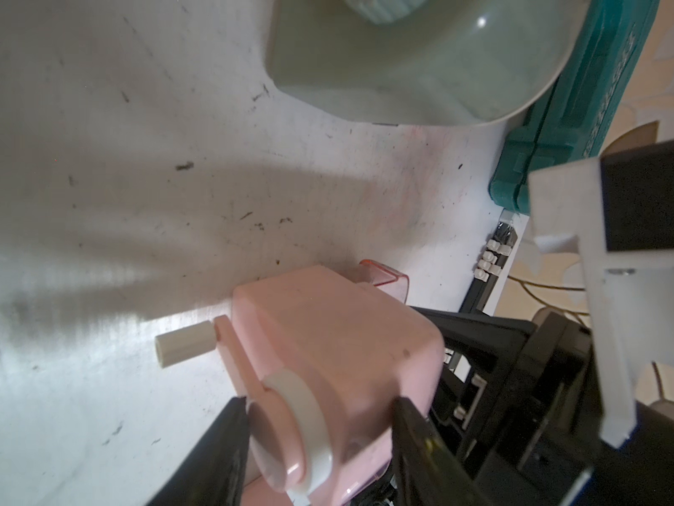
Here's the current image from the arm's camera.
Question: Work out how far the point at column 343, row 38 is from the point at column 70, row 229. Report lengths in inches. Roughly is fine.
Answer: Estimated: 4 inches.

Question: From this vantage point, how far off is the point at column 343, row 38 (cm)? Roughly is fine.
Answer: That's 8 centimeters.

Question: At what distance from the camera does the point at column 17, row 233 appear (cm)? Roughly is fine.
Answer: 7 centimeters, roughly.

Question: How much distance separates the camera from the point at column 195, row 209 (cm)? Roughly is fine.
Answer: I'd say 10 centimeters.

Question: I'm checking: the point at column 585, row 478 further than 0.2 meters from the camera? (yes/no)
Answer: No

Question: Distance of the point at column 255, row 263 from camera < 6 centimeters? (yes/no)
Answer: No

